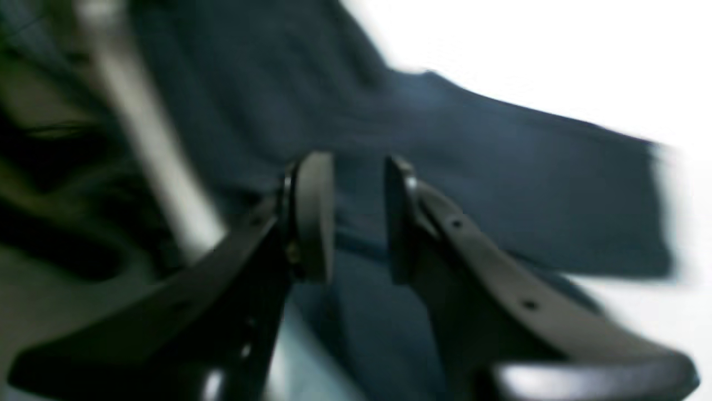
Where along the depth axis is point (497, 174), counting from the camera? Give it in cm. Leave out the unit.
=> 19.9
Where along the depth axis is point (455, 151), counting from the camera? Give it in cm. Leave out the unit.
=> 20.4
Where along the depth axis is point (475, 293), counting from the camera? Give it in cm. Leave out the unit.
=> 6.4
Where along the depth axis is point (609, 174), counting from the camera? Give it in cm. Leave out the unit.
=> 20.3
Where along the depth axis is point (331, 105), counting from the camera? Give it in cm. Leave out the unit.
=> 21.3
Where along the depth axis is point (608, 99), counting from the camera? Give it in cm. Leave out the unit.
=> 22.3
